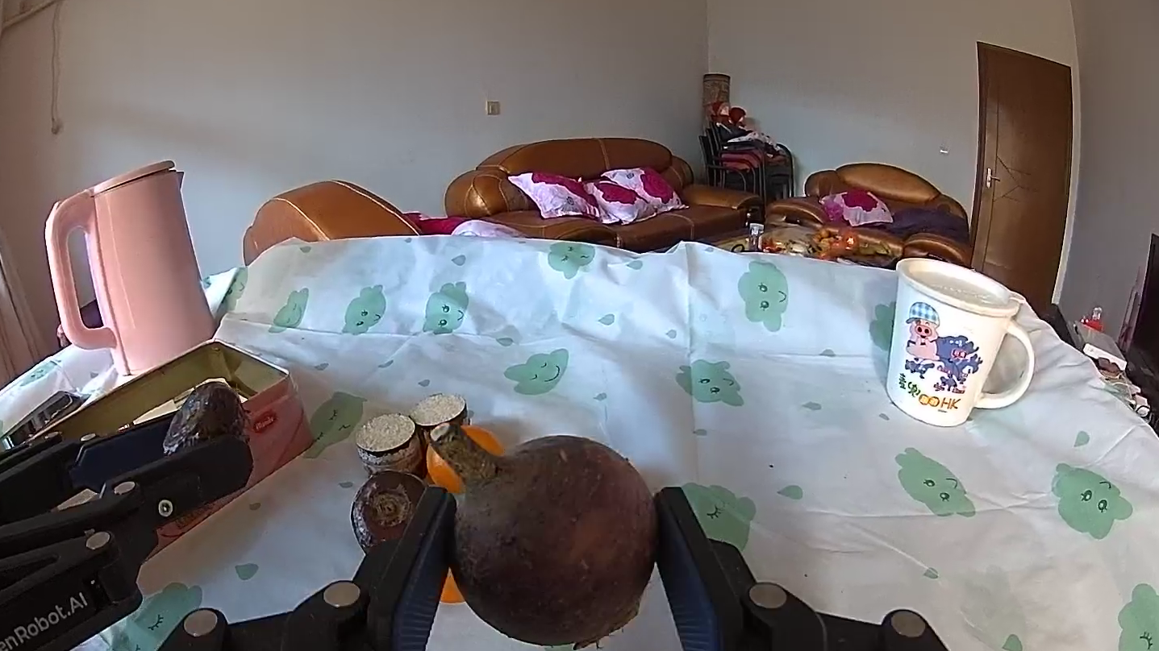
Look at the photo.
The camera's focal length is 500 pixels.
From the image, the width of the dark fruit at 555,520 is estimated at 0.042 m.
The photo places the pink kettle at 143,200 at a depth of 0.354 m.
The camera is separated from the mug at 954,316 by 0.231 m.
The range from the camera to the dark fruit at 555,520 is 0.092 m.
